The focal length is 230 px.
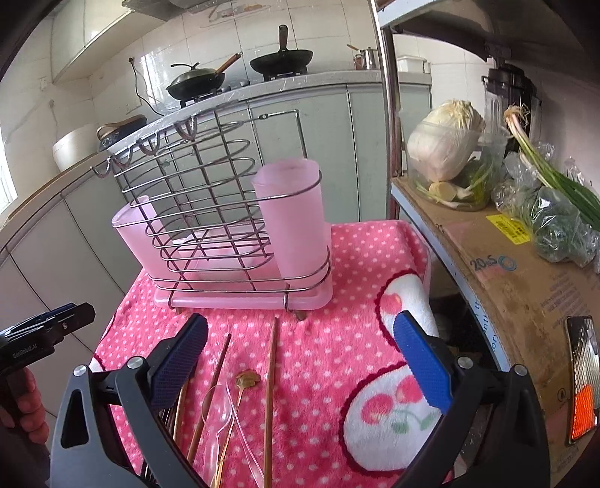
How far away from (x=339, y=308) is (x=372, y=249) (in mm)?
109

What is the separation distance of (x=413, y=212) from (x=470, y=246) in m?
0.15

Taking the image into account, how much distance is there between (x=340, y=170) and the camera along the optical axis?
0.95m

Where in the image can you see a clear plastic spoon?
[221, 417]

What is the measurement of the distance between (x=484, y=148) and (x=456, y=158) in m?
0.08

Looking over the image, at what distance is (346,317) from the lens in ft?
0.86

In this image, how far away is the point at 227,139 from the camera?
2.754 ft

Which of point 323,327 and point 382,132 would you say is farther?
point 382,132

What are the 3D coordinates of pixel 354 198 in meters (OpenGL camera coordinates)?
(0.247, 0.227, -1.039)

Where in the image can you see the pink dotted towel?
(338, 263)

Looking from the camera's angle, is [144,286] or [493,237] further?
[144,286]

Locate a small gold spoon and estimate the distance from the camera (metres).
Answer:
(246, 379), 0.214 metres

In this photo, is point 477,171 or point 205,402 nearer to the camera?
point 205,402

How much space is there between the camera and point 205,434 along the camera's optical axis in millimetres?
165

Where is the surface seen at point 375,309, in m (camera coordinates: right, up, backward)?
(0.089, -0.074, -0.260)

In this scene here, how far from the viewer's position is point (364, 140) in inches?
34.04

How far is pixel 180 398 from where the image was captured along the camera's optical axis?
193 mm

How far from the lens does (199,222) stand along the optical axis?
1.05 meters

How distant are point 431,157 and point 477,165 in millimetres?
100

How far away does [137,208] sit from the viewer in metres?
0.23
